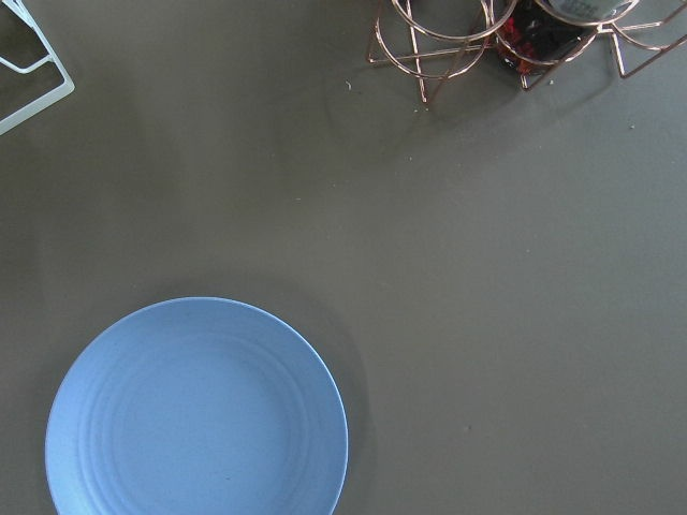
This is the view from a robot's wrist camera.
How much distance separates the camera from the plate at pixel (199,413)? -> About 40.1 centimeters.
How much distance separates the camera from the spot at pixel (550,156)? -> About 42.8 centimeters.
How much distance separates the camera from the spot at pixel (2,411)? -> About 39.6 centimeters.
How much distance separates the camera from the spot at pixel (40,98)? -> About 39.6 centimeters.
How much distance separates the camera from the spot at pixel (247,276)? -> About 41.0 centimeters.
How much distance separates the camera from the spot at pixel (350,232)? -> About 41.6 centimeters.
